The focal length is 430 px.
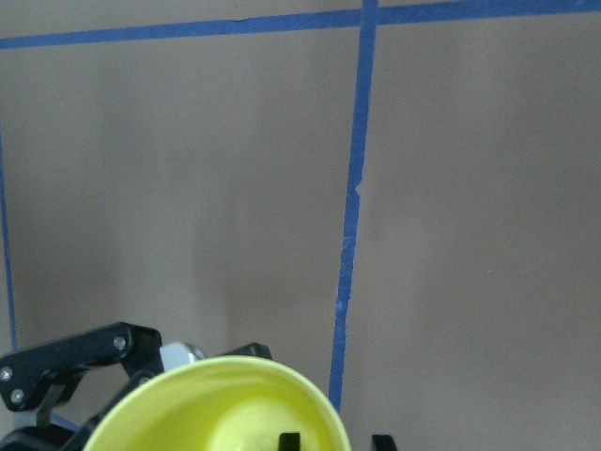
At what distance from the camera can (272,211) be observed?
1.034 feet

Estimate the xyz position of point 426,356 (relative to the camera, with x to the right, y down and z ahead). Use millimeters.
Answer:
(82, 86, 281)

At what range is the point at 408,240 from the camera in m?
0.27

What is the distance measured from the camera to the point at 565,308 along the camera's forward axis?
0.24m

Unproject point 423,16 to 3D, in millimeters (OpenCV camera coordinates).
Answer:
(71, -120, 249)

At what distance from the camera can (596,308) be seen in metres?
0.23

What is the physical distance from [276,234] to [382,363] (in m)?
0.12

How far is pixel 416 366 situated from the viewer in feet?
0.94

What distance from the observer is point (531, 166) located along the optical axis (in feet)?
0.78

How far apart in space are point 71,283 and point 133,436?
325mm

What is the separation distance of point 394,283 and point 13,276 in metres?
0.43

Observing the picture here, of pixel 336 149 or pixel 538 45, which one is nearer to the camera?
pixel 538 45

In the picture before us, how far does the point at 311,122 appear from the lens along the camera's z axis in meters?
0.29

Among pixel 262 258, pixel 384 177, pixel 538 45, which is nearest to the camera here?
pixel 538 45

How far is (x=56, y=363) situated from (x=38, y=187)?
308 mm

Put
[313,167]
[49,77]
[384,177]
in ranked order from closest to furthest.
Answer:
1. [384,177]
2. [313,167]
3. [49,77]

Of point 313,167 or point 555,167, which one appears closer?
point 555,167

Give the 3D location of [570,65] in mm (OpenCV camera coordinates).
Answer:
(139, -82, 222)

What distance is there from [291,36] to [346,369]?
23.3 cm

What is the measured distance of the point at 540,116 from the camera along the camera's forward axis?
23.1cm

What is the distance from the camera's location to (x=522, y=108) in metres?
0.23

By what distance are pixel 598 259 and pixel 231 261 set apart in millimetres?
240

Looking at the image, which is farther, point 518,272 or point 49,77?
point 49,77
